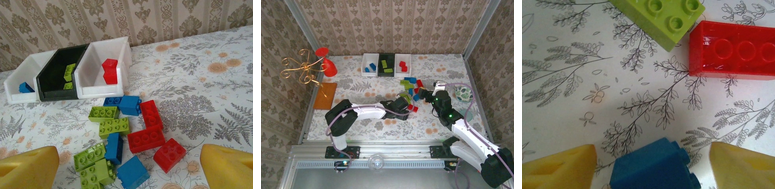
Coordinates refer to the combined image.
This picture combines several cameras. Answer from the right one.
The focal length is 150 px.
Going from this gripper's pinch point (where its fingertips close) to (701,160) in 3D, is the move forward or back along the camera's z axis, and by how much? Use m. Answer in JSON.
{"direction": "forward", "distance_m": 0.019}

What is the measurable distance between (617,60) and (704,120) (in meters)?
0.077

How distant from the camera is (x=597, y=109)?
10.5cm

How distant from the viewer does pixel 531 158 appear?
0.099m

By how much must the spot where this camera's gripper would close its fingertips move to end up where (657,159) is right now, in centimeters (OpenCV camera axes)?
(0.2, -0.1, -1.4)

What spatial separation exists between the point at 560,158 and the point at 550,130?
3.7 centimetres

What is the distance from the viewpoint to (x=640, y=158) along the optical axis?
89mm

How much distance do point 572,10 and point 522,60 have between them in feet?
0.156

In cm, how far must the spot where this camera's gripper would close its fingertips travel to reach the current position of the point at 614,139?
2.9

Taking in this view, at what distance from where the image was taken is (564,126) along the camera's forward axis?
102 millimetres

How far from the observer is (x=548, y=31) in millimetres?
103

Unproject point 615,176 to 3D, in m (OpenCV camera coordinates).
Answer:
(-0.018, 0.042, 0.079)

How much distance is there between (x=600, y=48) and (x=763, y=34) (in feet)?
0.358

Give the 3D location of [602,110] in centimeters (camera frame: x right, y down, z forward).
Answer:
(-3.2, 1.1, 10.6)

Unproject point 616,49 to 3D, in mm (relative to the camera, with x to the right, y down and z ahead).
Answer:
(-24, -32, 108)

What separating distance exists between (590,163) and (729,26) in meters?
0.116

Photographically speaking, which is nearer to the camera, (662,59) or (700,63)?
(700,63)

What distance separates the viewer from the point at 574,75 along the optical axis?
104 mm

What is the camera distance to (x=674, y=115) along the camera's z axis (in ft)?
0.366

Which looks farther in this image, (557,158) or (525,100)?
(525,100)

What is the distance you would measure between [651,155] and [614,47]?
2.98 inches

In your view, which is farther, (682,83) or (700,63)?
(682,83)

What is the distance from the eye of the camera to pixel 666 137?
0.110m

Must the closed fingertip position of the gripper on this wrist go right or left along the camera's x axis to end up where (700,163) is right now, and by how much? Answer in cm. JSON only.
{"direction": "right", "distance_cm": 3.6}

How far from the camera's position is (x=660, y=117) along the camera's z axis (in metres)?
0.110
